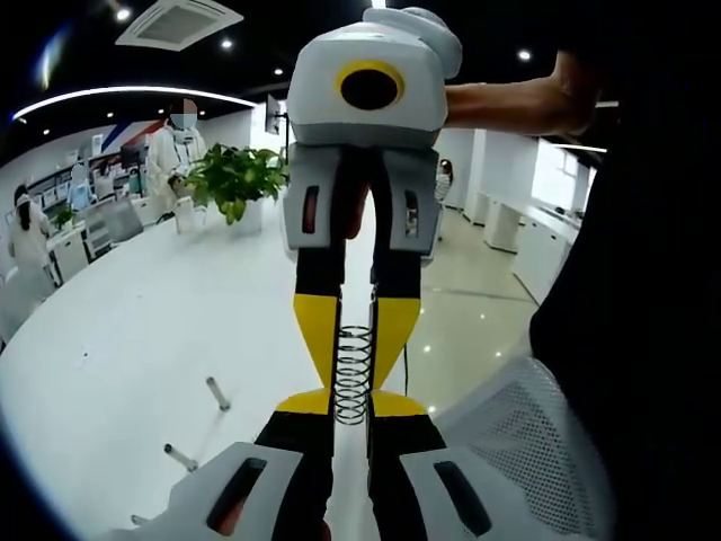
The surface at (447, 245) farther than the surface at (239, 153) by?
The surface at (447, 245) is farther by 100.9 inches.
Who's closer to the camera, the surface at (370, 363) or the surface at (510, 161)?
The surface at (370, 363) is in front.
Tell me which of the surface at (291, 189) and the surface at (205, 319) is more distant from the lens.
It's the surface at (205, 319).
